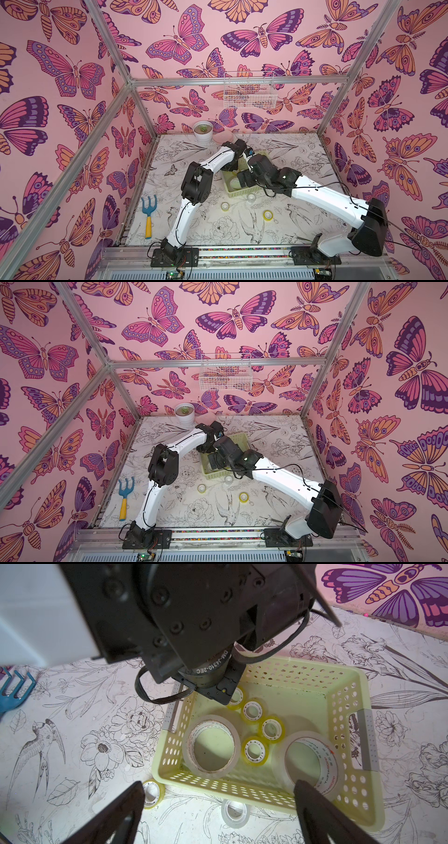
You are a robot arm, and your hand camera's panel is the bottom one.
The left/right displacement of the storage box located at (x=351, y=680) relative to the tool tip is 219 mm to the right.
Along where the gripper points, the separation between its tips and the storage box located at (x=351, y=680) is 190 mm.
